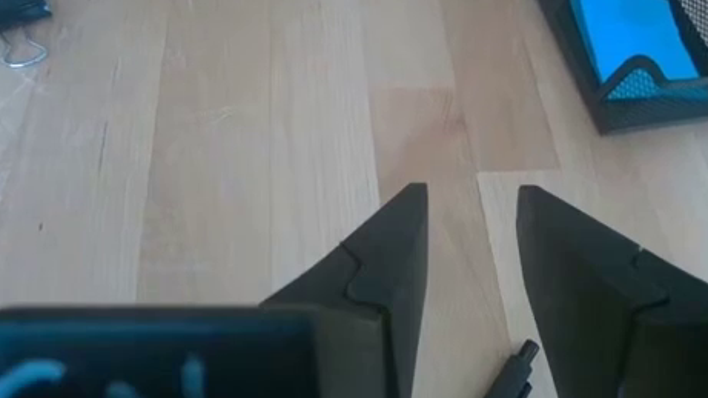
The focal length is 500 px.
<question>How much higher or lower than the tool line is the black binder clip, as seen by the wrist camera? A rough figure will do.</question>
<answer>Up by 3 cm.</answer>
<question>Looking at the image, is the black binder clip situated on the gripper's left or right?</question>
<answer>Left.</answer>
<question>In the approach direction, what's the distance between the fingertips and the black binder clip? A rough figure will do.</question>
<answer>12 cm.</answer>
